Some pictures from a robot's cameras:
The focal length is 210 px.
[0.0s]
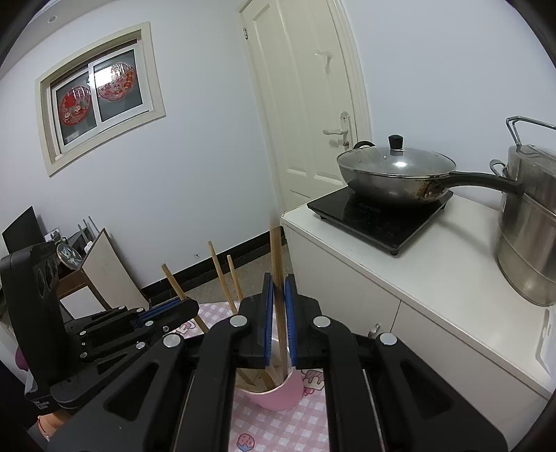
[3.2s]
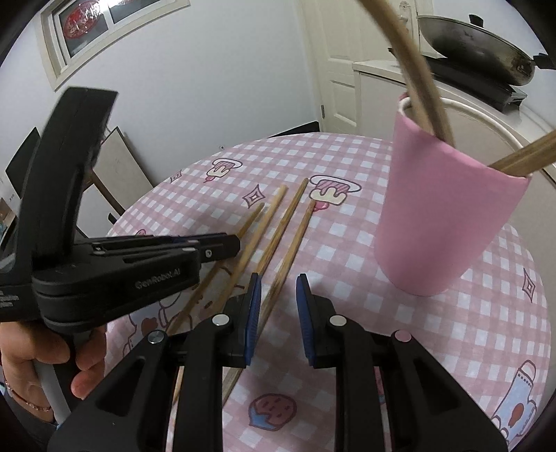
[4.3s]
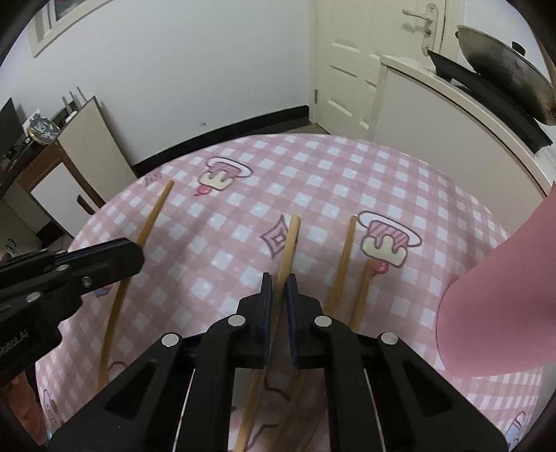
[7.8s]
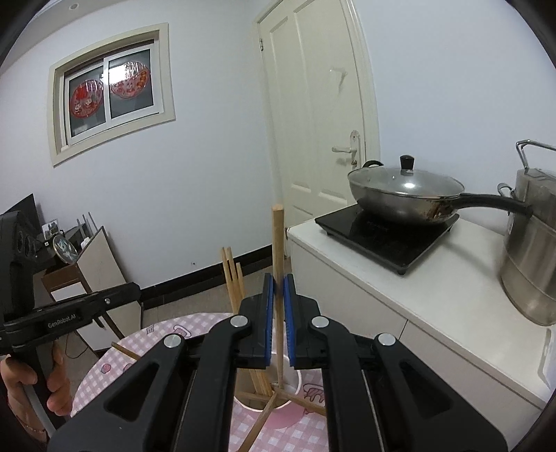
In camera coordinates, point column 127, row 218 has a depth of 127.0 cm.
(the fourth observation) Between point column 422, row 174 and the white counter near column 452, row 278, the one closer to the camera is the white counter near column 452, row 278.
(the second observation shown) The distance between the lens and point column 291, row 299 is 14.5 cm.
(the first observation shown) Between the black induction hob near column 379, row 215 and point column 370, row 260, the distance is 11.7 cm.
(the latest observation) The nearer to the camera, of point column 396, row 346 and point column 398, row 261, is point column 396, row 346.
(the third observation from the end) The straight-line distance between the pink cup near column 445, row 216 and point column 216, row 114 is 150.4 cm.
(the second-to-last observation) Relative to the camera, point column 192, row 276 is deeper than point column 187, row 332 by 2.2 cm.
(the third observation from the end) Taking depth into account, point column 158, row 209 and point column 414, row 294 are 29.1 cm apart.
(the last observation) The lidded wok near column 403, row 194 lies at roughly 36.0 cm from the camera.
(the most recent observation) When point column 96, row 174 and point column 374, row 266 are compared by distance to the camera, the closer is point column 374, row 266.
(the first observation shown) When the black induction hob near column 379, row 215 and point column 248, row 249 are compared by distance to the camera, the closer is the black induction hob near column 379, row 215.
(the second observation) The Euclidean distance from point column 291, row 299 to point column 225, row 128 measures 148.5 cm.
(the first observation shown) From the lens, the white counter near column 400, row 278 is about 32.5 cm away.
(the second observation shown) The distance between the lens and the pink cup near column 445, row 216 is 7.1 cm.
